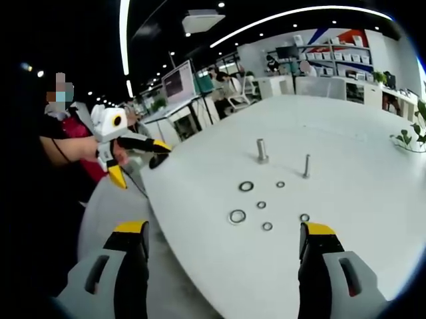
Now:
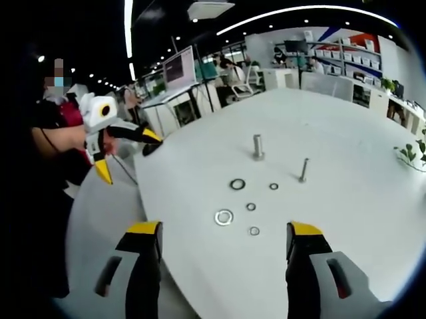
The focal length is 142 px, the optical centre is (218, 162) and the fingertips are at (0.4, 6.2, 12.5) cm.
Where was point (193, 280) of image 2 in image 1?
[212, 279]
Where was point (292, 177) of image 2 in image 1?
[296, 174]
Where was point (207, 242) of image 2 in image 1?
[222, 241]
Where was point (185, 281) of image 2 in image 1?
[204, 282]
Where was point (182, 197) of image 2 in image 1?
[193, 203]
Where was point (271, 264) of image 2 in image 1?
[283, 256]
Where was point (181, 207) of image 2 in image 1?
[194, 212]
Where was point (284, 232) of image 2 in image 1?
[297, 231]
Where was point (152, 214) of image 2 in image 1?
[164, 222]
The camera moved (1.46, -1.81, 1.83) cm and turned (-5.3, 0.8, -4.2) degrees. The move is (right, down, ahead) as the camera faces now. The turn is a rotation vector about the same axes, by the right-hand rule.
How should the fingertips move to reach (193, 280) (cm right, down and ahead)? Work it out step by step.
Match in image 1: (212, 279)
Lens distortion: too large to triangulate
Depth by eye ≈ 16.0 cm
Right of the camera ≈ -3.8 cm
Down from the camera ≈ 18.2 cm
Offset = (right, down, depth) - fingertips = (-3.8, 18.2, 16.0) - (0.4, 6.2, 12.5) = (-4.2, 12.0, 3.5) cm
Would closing now pinch that exact spot? no
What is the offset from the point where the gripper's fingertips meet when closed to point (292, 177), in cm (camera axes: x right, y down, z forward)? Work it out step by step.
Match in image 1: (296, 174)
Lens distortion: too large to triangulate
Depth by eye ≈ 27.6 cm
Right of the camera ≈ 16.1 cm
Down from the camera ≈ 3.2 cm
Offset = (right, down, depth) - fingertips = (16.1, 3.2, 27.6) - (0.4, 6.2, 12.5) = (15.7, -3.0, 15.1) cm
Would closing now pinch that exact spot? no
